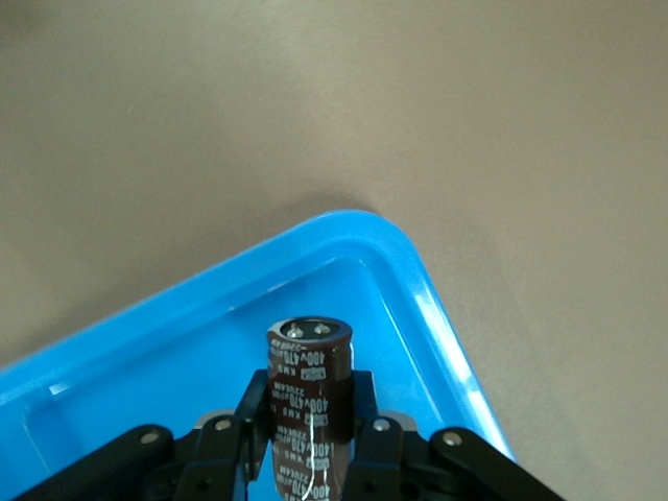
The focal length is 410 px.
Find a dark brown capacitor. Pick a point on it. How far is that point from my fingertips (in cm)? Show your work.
Where the fingertips would meet: pixel (311, 407), depth ≈ 16.4 cm
Dark brown capacitor: pixel (308, 365), depth ≈ 12.9 cm
Forward = object depth - fingertip depth = 12.9 - 16.4 = -3.5 cm
Right of the fingertips ≈ 0.1 cm
Down from the fingertips ≈ -2.7 cm
Distance = √(forward² + right² + down²) = √((-3.5)² + 0.1² + (-2.7)²) = 4.4 cm
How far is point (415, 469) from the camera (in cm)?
10.7
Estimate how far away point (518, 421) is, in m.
0.223
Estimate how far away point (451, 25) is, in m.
0.207
